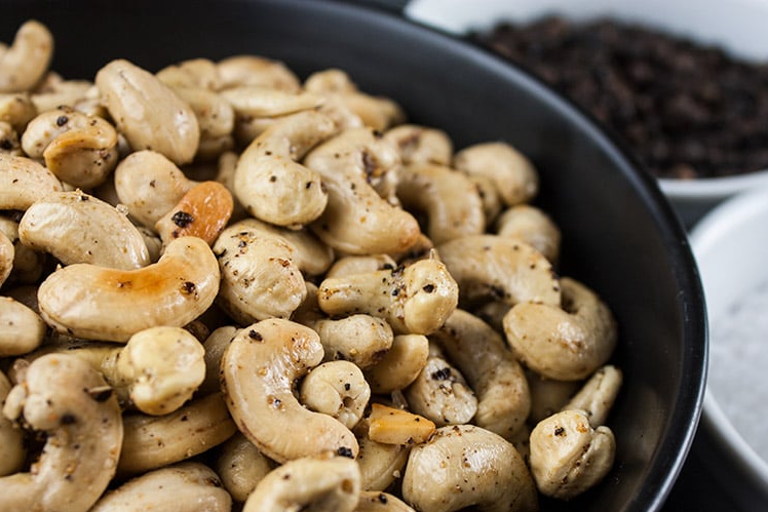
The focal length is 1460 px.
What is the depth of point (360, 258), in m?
0.254
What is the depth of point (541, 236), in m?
0.282
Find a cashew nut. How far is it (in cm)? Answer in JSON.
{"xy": [131, 293], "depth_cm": 21.9}
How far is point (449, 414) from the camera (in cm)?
24.0
